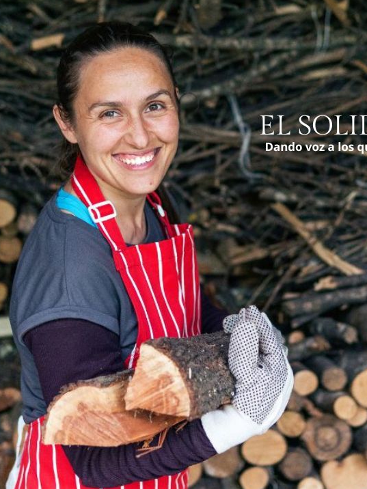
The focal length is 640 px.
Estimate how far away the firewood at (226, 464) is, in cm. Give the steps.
Opposite edges: (205, 473), (241, 457)
Physical span: about 15.8 cm
Apparent span = sqrt((241 - 205)^2 + (473 - 457)^2) = 39 px
Distance = focal length * physical span / apparent span = 640 * 15.8 / 39 = 259.3 cm
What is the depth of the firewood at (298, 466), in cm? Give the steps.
Opposite edges: (278, 466), (313, 466)
Physical span: about 14.2 cm
Apparent span = 313 - 278 = 35 px
Distance = focal length * physical span / apparent span = 640 * 14.2 / 35 = 259.7 cm
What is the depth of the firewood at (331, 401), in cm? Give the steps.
Opposite edges: (314, 392), (357, 411)
Physical span: about 18.7 cm
Apparent span = sqrt((357 - 314)^2 + (411 - 392)^2) = 47 px
Distance = focal length * physical span / apparent span = 640 * 18.7 / 47 = 254.6 cm
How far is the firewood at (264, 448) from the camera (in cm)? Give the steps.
Opposite edges: (243, 458), (285, 439)
Physical span: about 18.5 cm
Apparent span = sqrt((285 - 243)^2 + (458 - 439)^2) = 46 px
Distance = focal length * physical span / apparent span = 640 * 18.5 / 46 = 257.4 cm
